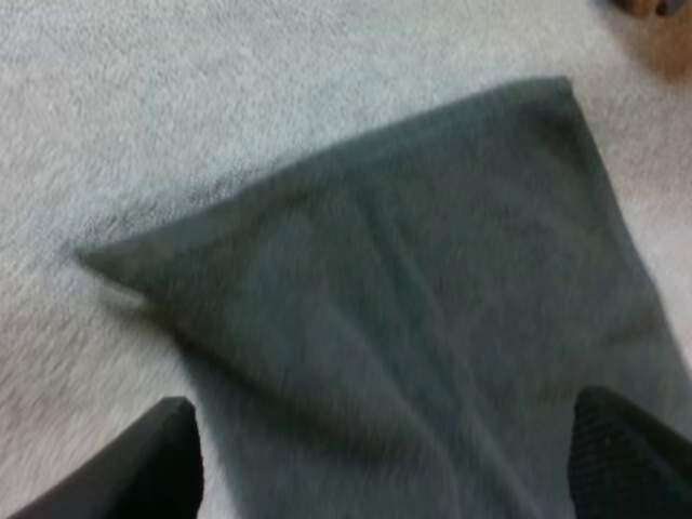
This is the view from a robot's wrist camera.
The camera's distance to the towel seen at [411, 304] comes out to thirty-one centimetres.
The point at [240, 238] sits twenty-seven centimetres from the camera.
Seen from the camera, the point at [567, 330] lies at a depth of thirty-five centimetres.
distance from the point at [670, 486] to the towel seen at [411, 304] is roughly twenty-three centimetres
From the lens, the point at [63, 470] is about twenty-three centimetres away.
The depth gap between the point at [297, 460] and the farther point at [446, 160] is six centimetres.
